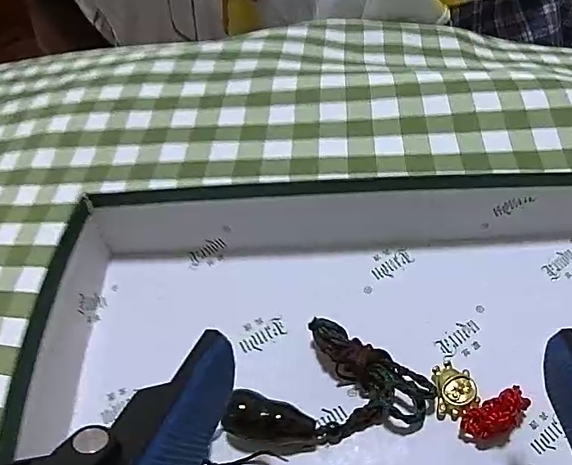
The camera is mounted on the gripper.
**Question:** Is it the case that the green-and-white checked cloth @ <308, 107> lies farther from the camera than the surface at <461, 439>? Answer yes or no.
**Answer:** yes

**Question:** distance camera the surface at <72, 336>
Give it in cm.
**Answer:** ~18.0 centimetres

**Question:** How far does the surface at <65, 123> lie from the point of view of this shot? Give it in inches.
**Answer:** ~11.5 inches

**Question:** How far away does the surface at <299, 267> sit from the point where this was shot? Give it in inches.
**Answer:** ~8.0 inches

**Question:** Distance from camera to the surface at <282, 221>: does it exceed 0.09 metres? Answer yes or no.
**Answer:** yes

